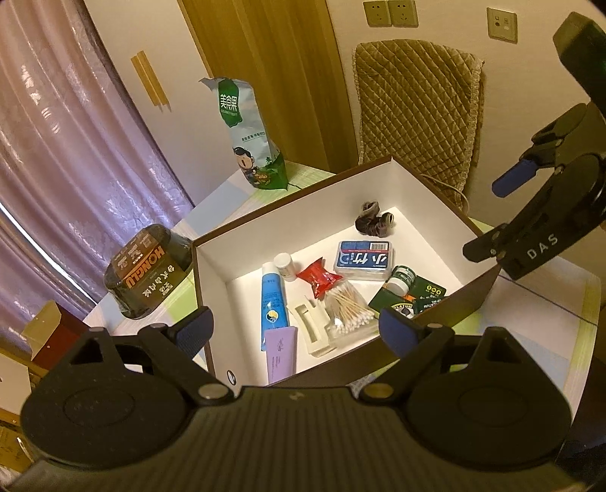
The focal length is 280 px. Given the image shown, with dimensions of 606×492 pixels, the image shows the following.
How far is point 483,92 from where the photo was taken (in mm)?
597

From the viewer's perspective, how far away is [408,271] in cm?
37.1

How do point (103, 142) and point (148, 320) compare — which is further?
point (103, 142)

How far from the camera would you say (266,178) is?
23.23 inches

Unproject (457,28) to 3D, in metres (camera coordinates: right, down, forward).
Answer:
(0.439, -0.581, 0.509)

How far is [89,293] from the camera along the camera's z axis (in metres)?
1.23

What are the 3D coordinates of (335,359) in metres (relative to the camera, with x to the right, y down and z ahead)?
(0.035, 0.107, 0.238)

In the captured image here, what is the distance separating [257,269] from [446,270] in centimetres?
31.2

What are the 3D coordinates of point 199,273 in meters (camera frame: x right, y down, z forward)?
(-0.136, 0.044, 0.375)

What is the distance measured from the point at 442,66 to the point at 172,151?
1.15m

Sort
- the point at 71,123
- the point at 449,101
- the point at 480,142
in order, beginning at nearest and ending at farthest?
the point at 449,101, the point at 480,142, the point at 71,123

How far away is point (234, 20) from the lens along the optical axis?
52.7cm

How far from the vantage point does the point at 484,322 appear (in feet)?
1.03

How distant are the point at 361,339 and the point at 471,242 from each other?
0.21 m

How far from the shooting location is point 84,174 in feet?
3.47

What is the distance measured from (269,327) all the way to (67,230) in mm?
1310

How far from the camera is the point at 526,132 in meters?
0.57

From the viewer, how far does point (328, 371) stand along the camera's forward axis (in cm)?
25.3

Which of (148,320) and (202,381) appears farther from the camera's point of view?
(148,320)

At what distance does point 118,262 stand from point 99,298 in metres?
1.14

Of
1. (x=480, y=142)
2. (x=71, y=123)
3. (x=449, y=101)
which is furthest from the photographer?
(x=71, y=123)

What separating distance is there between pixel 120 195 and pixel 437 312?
57.83 inches

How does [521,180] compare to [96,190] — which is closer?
[521,180]
